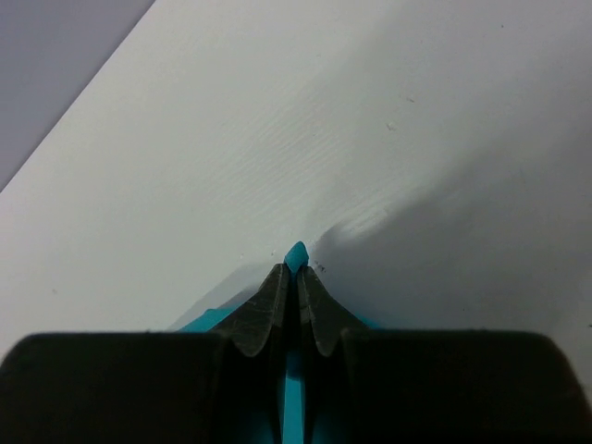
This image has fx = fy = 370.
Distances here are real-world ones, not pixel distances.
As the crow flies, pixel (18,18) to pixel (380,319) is 22.2 cm.
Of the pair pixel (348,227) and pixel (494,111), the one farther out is pixel (348,227).
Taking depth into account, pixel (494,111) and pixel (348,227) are 7.0 cm apart.
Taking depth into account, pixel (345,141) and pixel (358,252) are 4.7 cm apart.
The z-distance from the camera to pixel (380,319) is 15.3 cm.
